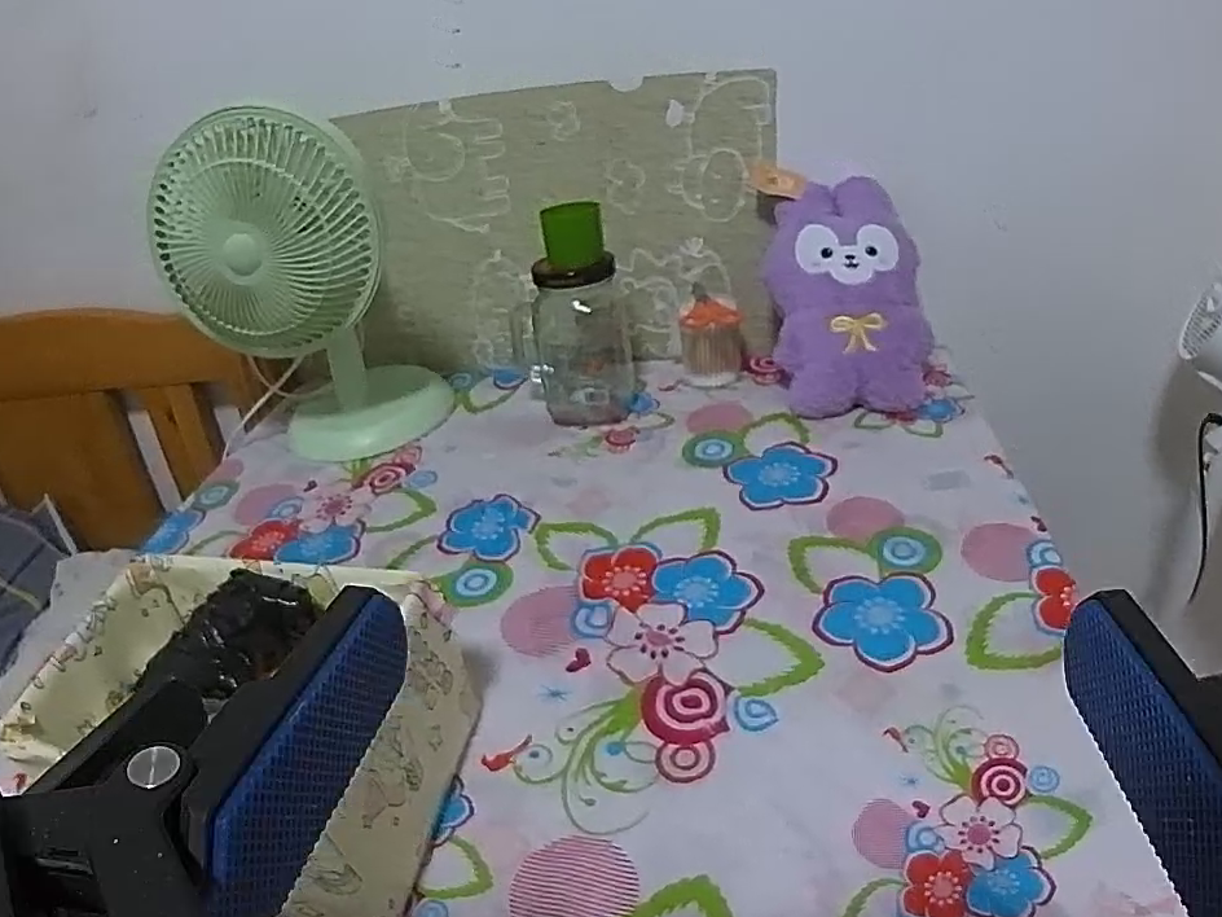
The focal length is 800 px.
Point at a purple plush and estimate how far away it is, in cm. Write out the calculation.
Pixel: (843, 260)
Edges: (778, 309), (915, 289)
Apparent size = sqrt((915 - 778)^2 + (309 - 289)^2) = 138 px
Actual size ≈ 12.3 cm
Depth = focal length * actual size / apparent size = 800 * 12.3 / 138 = 71.3 cm
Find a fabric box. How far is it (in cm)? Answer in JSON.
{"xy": [361, 874], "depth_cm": 24.3}
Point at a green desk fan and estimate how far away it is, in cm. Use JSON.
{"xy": [260, 202], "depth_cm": 52.7}
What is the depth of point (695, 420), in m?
0.696
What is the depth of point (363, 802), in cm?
25.7
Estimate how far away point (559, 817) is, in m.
0.330
